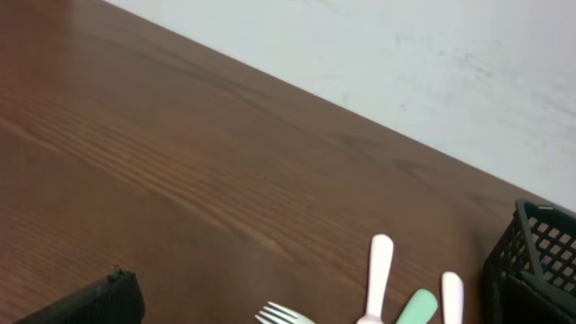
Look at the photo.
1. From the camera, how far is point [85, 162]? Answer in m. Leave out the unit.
0.35
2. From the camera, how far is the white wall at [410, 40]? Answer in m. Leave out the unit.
0.53
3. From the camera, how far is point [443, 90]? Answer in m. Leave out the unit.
0.55
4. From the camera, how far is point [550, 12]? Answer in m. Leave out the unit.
0.45
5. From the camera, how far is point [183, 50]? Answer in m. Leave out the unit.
0.61
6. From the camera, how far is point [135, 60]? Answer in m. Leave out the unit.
0.53
